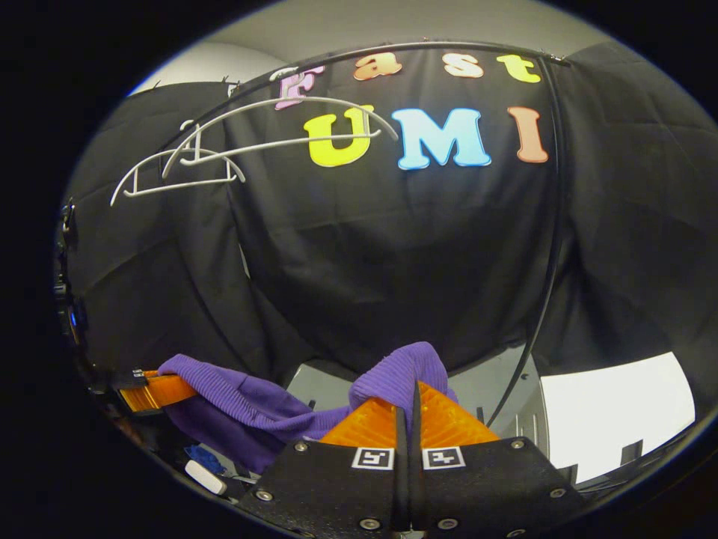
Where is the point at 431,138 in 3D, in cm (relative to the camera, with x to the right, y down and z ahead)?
(24.2, -56.5, 74.8)

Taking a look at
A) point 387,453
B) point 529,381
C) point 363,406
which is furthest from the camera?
point 529,381

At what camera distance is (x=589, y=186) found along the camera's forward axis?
55.6 cm

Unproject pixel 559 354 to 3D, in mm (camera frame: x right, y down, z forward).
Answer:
(966, 489, 811)

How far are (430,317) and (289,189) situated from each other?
0.893 m

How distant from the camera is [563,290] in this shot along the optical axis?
84.2cm

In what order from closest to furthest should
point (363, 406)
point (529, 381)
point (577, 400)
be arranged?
point (363, 406)
point (577, 400)
point (529, 381)

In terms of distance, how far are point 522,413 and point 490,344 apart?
23.86 inches

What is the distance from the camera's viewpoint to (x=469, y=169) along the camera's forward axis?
752 mm

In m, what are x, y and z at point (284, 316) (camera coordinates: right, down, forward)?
(-0.401, 0.272, 1.208)

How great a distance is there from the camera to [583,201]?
0.611 m

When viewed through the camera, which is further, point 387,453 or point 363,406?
point 363,406

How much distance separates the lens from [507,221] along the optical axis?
800 millimetres

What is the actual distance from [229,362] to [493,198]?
57.43 inches

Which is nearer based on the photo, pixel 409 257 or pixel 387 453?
pixel 387 453

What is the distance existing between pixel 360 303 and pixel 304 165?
726mm

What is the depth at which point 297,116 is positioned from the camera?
903 millimetres

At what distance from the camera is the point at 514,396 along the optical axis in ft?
2.562

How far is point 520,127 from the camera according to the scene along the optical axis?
0.627 meters

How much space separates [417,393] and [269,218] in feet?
3.581

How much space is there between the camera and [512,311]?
3.186ft

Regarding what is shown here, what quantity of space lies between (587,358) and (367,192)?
4.210 ft

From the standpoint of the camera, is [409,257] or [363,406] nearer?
[363,406]
